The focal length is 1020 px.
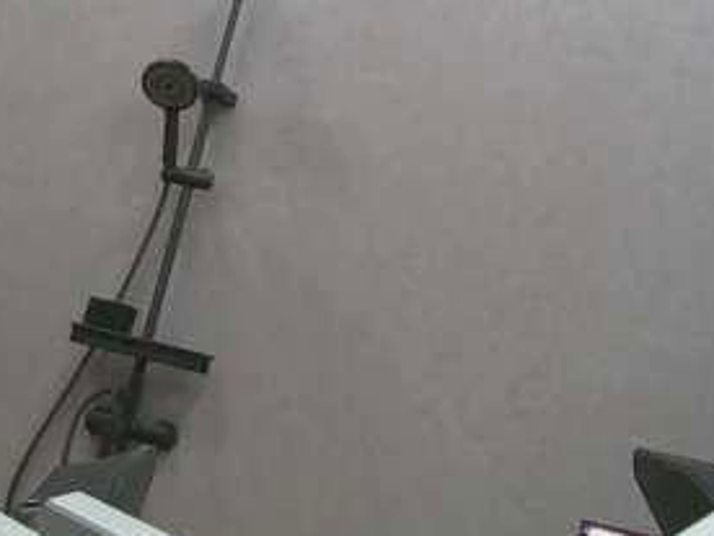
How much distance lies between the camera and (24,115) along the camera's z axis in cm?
226.2

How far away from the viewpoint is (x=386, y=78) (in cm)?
218.2

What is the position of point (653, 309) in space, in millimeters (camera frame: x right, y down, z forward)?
(597, 82, 2057)

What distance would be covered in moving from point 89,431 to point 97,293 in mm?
293

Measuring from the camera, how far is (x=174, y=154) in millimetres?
2122

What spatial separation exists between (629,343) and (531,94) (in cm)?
55.5

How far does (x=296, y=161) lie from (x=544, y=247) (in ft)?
1.819

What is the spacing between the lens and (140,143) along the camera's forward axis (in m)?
2.221

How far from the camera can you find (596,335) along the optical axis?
2.062 m

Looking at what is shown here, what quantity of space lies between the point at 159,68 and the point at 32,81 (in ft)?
1.448

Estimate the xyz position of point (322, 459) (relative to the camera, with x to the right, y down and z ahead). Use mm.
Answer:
(-72, 389, 2087)

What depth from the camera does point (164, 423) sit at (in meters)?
2.114

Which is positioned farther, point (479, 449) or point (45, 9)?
point (45, 9)

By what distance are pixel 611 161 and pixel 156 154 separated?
0.973 m

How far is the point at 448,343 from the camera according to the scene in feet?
6.862

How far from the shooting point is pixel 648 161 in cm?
209.7

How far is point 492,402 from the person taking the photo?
2.066 metres

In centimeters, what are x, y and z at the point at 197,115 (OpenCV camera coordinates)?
(-34.8, -33.6, 221.2)

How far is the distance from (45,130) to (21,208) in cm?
18.1
